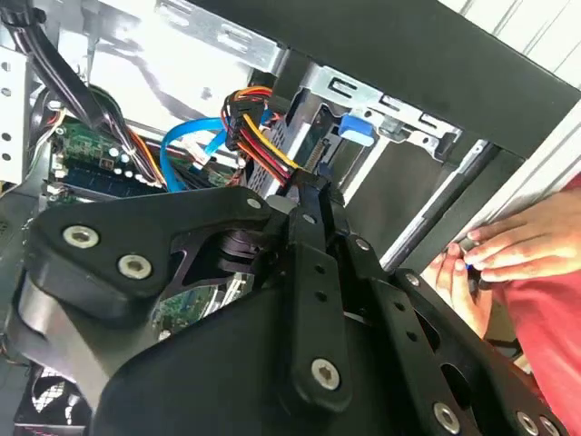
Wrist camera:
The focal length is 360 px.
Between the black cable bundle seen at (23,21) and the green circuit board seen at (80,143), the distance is 0.18 meters.
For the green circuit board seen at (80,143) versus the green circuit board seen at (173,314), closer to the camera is the green circuit board seen at (80,143).
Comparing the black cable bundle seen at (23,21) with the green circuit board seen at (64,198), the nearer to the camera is the black cable bundle.
